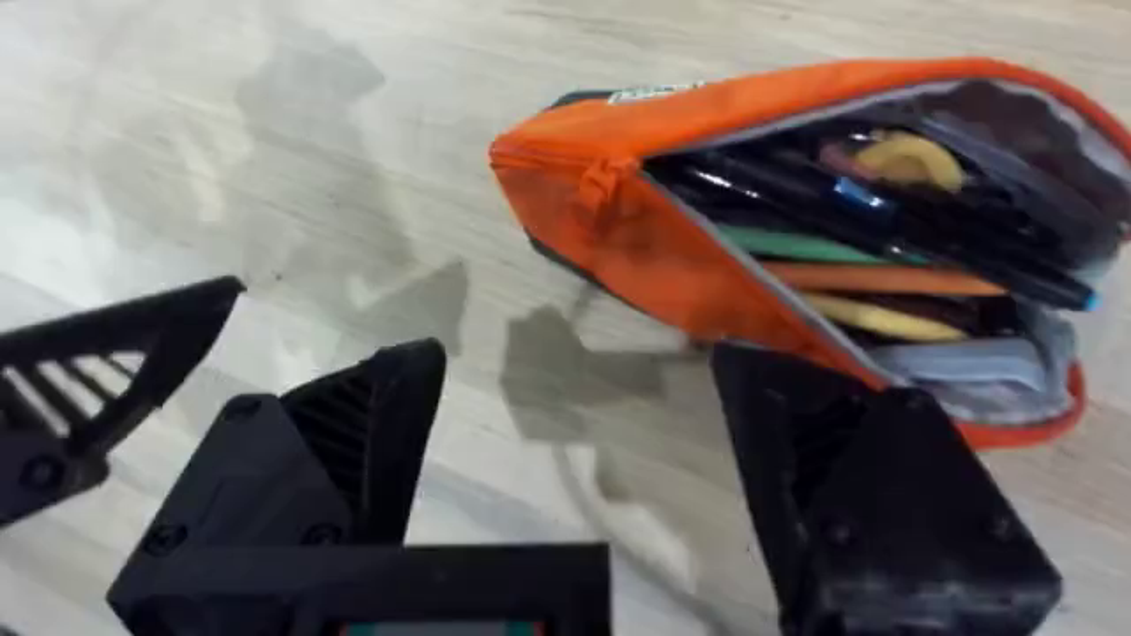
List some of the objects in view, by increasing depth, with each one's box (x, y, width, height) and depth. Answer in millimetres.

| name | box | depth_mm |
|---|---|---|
| orange pencil case | [490, 58, 641, 389] | 222 |
| black pen | [682, 150, 414, 159] | 245 |
| orange pencil | [762, 261, 245, 36] | 255 |
| yellow pencil | [802, 293, 166, 48] | 258 |
| green pencil | [717, 224, 209, 41] | 258 |

